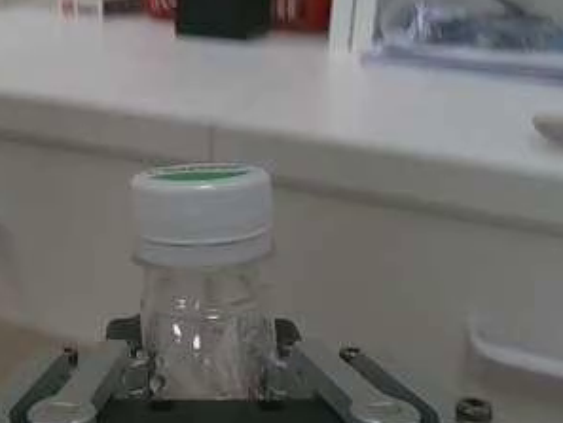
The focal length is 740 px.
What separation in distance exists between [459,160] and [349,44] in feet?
1.136

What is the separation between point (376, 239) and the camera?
367 mm

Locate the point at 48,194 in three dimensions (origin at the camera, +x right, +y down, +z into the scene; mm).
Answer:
(-133, -9, 411)

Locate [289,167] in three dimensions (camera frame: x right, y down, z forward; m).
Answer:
(0.003, -0.022, 0.370)

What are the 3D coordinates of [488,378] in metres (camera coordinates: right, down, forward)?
(0.096, 0.078, 0.375)

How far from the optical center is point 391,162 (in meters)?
0.352

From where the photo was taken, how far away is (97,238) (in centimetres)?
41.2

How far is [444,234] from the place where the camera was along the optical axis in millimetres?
358

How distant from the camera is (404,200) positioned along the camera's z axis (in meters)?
0.356

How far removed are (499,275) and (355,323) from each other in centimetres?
7.3

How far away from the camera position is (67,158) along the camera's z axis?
0.402 metres

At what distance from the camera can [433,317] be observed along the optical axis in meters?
0.373

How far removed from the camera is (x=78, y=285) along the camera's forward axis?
0.423m

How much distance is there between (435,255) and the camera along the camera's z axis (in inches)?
14.24

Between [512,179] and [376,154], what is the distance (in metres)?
0.059
